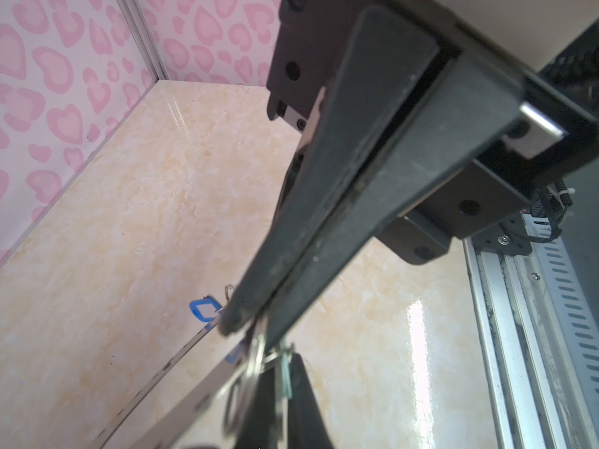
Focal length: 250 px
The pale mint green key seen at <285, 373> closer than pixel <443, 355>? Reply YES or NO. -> YES
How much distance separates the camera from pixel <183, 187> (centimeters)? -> ~45.8 centimeters
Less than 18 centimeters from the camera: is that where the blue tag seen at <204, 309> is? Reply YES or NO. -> NO
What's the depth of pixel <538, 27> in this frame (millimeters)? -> ~66 millimeters
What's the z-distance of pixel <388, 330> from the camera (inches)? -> ~12.9 inches
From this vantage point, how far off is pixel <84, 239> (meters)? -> ~0.400 meters
